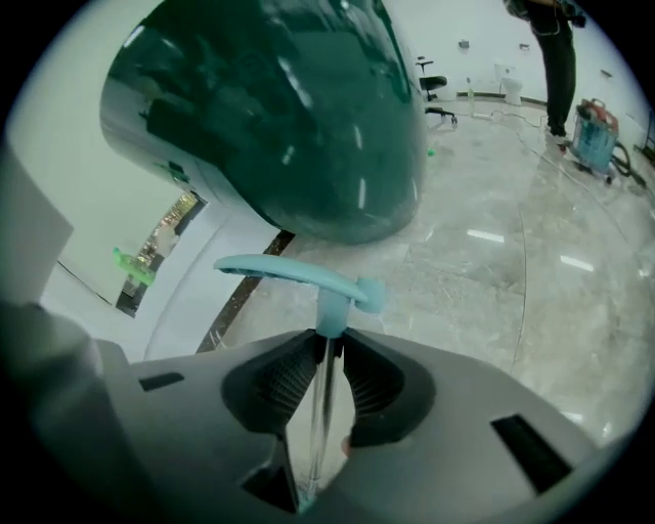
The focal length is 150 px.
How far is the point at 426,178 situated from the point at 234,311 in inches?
48.78

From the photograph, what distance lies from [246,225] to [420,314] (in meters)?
0.790

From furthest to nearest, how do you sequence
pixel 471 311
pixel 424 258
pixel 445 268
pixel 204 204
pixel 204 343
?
pixel 204 204 → pixel 204 343 → pixel 424 258 → pixel 445 268 → pixel 471 311

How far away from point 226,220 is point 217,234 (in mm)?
76

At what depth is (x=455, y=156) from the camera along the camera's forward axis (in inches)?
27.42

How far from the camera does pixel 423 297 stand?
0.420 metres

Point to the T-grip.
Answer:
[292,273]

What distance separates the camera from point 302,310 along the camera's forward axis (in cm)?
58.6

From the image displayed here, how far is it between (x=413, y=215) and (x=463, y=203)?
9.23 inches

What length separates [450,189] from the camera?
0.584 meters

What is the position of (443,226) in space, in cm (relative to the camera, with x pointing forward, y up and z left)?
(50.8, 11.8, -43.1)

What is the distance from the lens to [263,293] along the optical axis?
748mm

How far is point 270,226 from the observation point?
0.782m

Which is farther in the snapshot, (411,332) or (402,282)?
(402,282)

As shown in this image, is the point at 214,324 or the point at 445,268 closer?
the point at 445,268

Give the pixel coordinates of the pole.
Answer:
(319,409)

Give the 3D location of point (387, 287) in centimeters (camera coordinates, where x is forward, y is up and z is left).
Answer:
(49.0, -9.7, -18.9)

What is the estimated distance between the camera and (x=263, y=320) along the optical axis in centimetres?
64.3

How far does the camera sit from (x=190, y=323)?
56.8 cm
